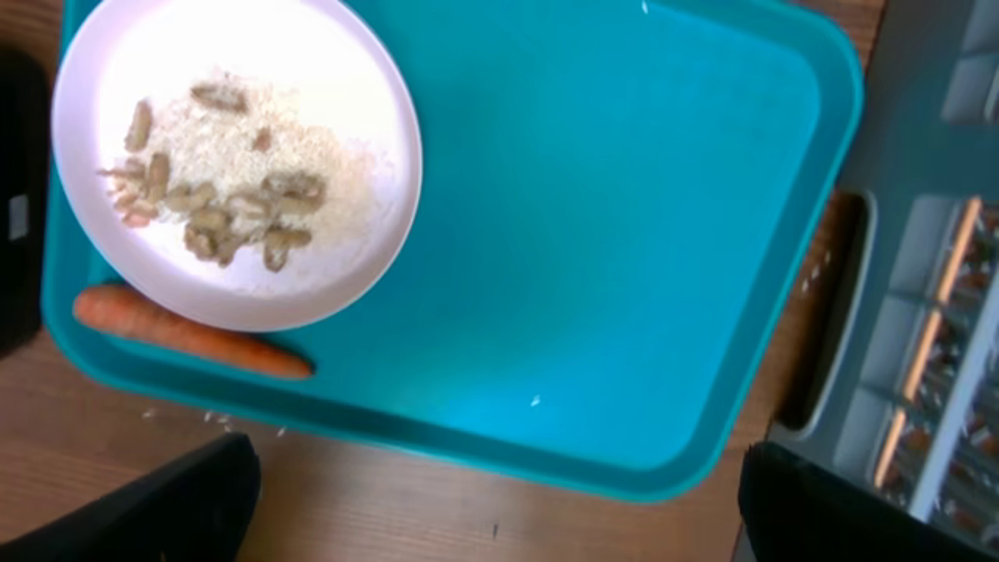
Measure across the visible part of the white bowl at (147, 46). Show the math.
Real size ≈ 18.6 cm
Edge pixels: (58, 165), (420, 165)
Size in pixels = 420 - 58 = 362 px
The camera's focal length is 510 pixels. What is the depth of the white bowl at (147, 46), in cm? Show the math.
Distance = focal length * real size / size in pixels = 510 * 18.6 / 362 = 26.2 cm
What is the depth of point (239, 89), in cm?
26.6
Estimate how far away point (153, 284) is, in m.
0.279
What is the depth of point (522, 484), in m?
0.341
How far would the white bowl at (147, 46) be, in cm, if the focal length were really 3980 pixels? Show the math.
Distance = focal length * real size / size in pixels = 3980 * 18.6 / 362 = 204.5 cm
